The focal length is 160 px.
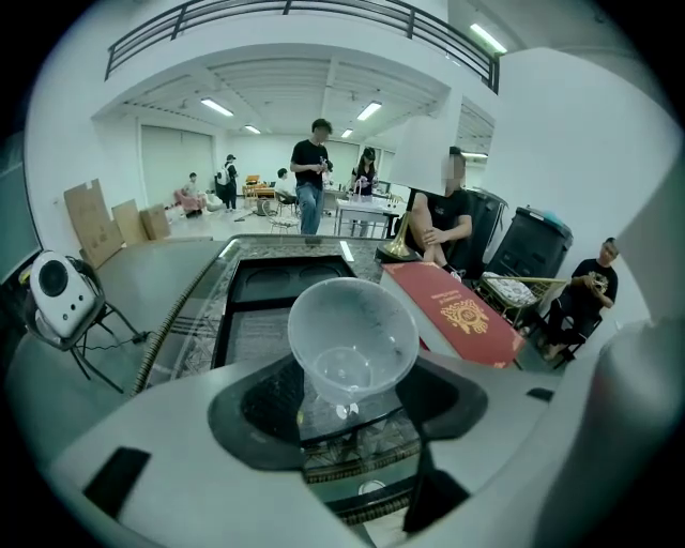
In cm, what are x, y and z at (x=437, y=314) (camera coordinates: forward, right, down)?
(22.9, 14.4, 6.3)

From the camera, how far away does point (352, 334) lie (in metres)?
0.104

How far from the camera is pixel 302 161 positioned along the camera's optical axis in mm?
1707

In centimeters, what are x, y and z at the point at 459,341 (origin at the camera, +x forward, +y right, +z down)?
(18.7, 15.9, 9.4)

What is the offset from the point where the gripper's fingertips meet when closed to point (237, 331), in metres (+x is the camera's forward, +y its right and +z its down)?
(0.093, -0.165, 0.030)

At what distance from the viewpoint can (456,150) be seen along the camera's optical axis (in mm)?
735

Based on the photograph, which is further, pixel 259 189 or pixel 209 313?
pixel 259 189

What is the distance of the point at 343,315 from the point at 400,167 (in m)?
0.399

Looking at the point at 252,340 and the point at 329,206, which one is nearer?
the point at 252,340

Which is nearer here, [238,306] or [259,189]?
[238,306]

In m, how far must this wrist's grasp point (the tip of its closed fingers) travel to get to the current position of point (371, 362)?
0.016

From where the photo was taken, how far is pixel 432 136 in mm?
288

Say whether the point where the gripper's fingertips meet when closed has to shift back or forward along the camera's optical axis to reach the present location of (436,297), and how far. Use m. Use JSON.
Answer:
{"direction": "forward", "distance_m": 0.155}

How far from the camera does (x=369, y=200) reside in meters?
2.309

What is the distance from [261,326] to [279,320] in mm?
29

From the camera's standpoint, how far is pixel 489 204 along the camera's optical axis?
1343 millimetres

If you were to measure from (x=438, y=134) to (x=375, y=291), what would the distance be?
44.2 cm

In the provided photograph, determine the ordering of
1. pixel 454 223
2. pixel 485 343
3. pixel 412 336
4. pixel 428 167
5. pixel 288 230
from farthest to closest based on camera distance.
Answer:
pixel 288 230
pixel 454 223
pixel 428 167
pixel 485 343
pixel 412 336

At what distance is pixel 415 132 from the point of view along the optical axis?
0.295 meters

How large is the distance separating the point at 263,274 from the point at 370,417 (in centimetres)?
28.2

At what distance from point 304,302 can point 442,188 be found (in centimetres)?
43.1

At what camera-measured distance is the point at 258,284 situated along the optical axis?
0.881 feet

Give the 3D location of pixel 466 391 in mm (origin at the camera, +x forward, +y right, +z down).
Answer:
(46, 48, 46)

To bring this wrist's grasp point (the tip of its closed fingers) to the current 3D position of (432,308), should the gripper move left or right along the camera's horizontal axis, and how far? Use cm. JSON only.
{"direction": "right", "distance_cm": 13.3}

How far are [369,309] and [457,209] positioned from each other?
4.123 ft

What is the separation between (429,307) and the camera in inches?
9.42

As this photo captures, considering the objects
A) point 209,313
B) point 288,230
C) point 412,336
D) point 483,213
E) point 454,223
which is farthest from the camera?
point 288,230
